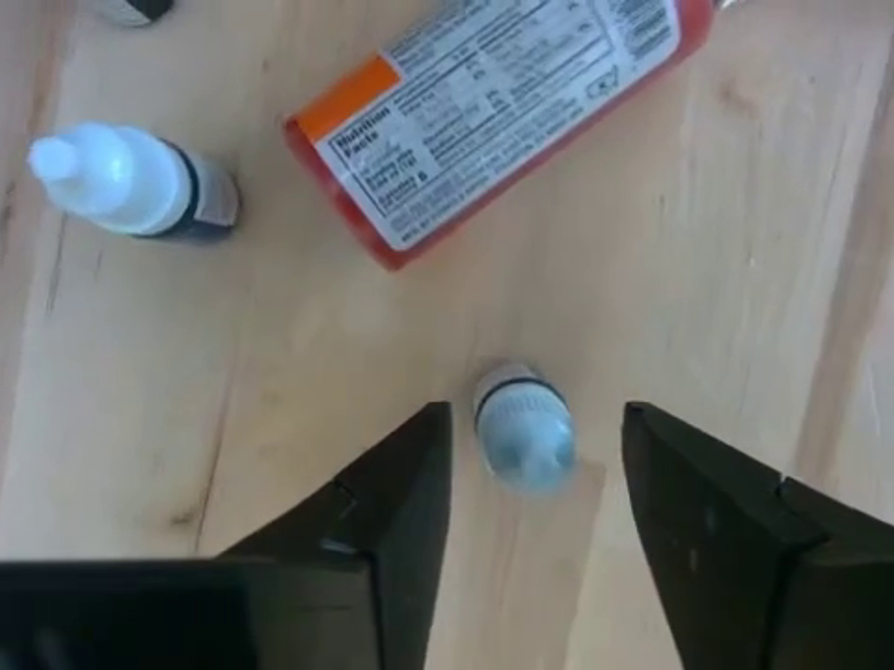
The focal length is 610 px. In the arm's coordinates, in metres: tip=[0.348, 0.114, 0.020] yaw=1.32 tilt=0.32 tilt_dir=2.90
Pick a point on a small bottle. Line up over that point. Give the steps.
Small bottle: at (120, 177)
Where the gripper would land: (553, 436)
Offset right in the image ~ -0.067 m
Offset up in the image ~ 0.043 m
Image right, in the arm's axes = (cos(yaw), sin(yaw)) = (cos(1.32), sin(1.32)) = (0.248, 0.969)
Image up, in the arm's axes = (-sin(yaw), cos(yaw)) = (-0.969, 0.248)
Move = offset right * image right + offset up * image up = -0.067 * (0.248, 0.969) + 0.043 * (-0.969, 0.248) = (-0.058, -0.054) m
Target = tip + move = (0.348, 0.114) + (-0.058, -0.054) = (0.290, 0.060) m
Length of the move = sqrt((-0.058)**2 + (-0.054)**2) = 0.079 m
Lined up before moving (within 0.02 m)? 0.079 >= 0.02, so no
